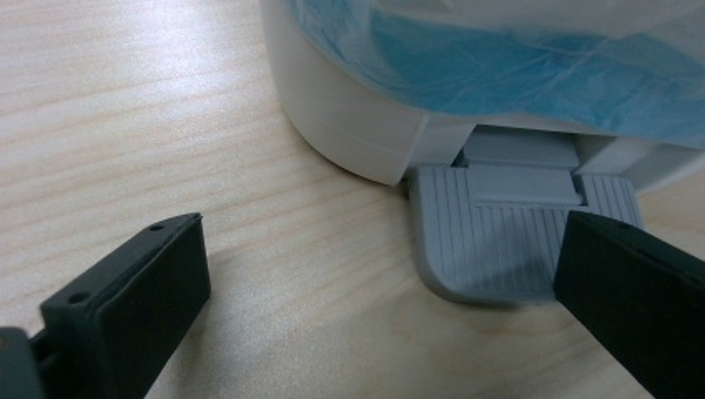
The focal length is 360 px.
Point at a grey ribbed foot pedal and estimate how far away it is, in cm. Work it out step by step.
Position in the image: (491, 241)
Opposite edges: (411, 216), (639, 216)
Size in pixels = 639 - 411 = 228 px
True size ≈ 6.2 cm
Depth = focal length · true size / size in pixels = 360 · 6.2 / 228 = 9.8 cm
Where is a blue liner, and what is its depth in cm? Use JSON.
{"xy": [531, 75], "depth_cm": 6.5}
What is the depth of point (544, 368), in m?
0.101
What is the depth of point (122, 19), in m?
0.146
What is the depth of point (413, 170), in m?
0.112
